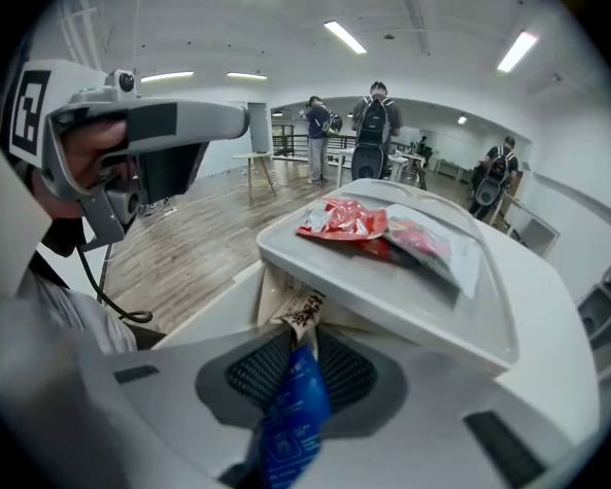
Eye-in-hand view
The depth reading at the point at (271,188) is 271.0cm.
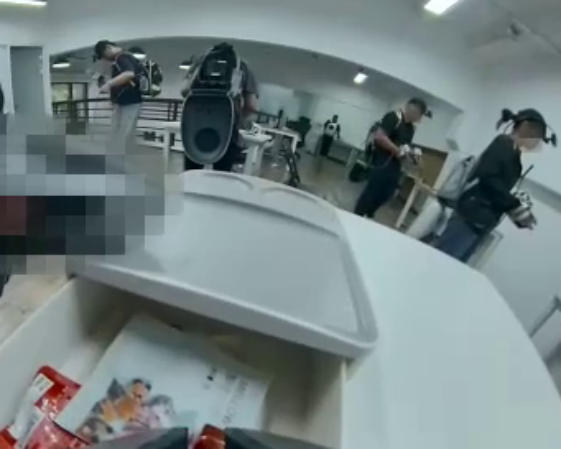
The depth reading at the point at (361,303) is 15.3cm.
